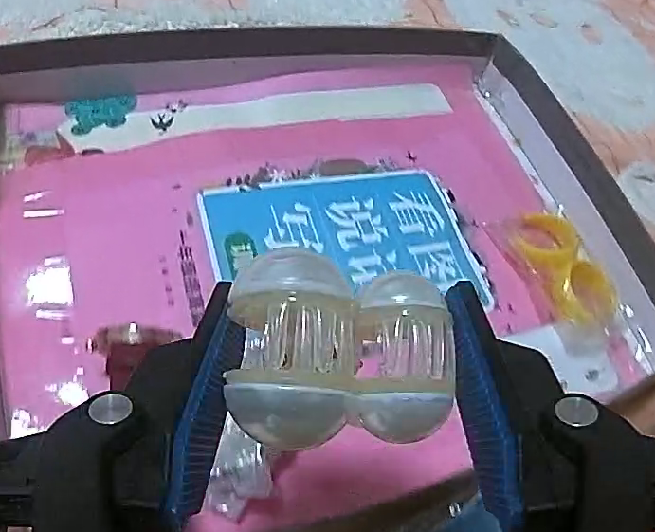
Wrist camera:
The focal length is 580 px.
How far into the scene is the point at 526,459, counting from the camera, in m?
0.071 m
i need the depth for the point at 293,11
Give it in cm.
36.0 cm
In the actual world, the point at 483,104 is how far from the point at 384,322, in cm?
27.8 cm
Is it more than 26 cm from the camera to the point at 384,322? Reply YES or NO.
NO
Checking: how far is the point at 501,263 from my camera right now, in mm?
284 mm
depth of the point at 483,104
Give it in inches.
13.7 in
